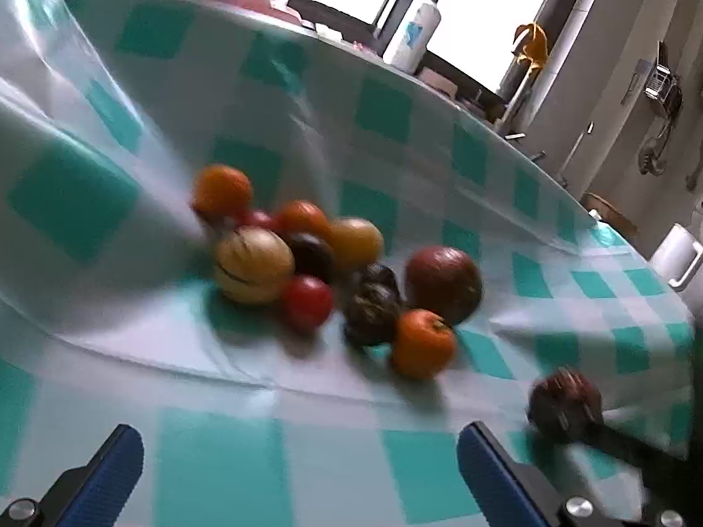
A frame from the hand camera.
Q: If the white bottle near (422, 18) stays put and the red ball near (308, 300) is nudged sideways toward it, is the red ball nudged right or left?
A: Right
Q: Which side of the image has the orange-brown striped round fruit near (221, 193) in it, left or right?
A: Left
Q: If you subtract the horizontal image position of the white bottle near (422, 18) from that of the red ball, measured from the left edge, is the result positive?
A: No
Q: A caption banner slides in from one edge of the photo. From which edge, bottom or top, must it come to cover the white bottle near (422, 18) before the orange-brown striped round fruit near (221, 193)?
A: Top
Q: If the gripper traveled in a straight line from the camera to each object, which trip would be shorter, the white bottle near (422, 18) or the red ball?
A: The red ball
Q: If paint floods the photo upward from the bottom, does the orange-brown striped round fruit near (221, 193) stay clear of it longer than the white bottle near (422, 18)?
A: No
